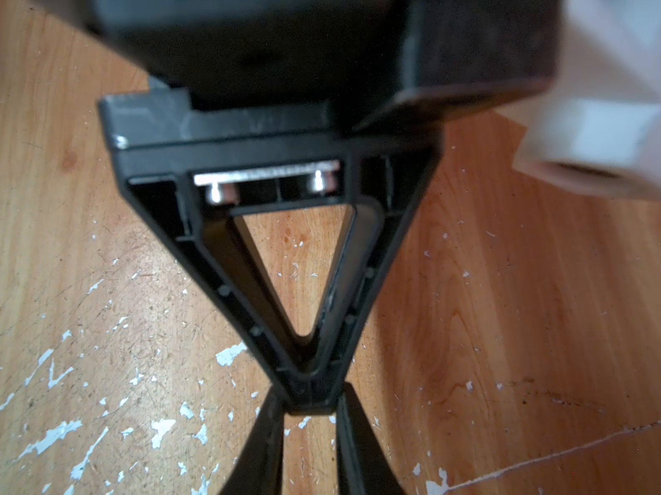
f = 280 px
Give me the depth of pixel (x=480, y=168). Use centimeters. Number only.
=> 21.2
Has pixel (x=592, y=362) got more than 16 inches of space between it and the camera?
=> No
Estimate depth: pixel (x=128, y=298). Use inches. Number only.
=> 6.9
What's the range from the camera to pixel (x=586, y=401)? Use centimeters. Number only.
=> 18.6
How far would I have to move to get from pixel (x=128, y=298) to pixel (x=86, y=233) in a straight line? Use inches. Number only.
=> 2.2
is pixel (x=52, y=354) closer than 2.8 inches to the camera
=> No
